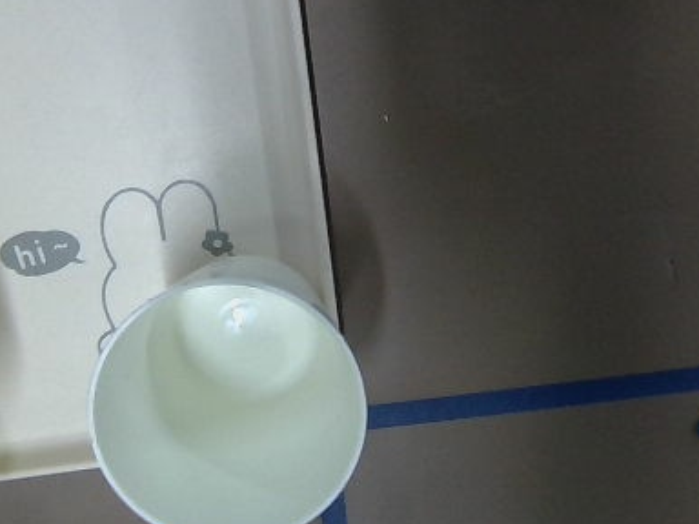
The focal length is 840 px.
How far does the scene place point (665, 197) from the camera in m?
0.31

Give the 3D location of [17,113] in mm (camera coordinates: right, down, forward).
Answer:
(-115, -51, 293)

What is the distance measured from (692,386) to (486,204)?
11.1 centimetres

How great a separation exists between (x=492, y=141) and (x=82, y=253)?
0.15m

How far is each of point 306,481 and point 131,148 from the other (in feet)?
0.43

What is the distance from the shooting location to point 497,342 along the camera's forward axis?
322 millimetres

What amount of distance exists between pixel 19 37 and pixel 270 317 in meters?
0.13

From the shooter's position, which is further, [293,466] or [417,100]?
[417,100]

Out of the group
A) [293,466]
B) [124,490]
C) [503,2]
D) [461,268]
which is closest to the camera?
[124,490]

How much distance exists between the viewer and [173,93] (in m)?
0.29

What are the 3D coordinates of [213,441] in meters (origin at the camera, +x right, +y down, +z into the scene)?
(-0.046, 0.061, 0.286)

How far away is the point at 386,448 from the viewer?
1.080 feet

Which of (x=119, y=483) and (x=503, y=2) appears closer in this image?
(x=119, y=483)

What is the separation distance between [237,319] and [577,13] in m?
0.16

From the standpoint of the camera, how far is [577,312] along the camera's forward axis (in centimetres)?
32.1

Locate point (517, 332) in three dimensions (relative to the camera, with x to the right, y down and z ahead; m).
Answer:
(0.064, 0.027, 0.322)

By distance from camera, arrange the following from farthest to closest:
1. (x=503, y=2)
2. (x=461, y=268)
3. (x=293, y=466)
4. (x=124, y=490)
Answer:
1. (x=461, y=268)
2. (x=503, y=2)
3. (x=293, y=466)
4. (x=124, y=490)

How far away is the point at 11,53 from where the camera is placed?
288 mm

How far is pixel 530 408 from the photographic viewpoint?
32.8 centimetres

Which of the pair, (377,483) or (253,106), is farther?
(377,483)

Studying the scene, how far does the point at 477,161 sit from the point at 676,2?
89 millimetres

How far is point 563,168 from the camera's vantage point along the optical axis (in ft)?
1.01

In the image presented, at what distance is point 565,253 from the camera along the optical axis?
0.32m
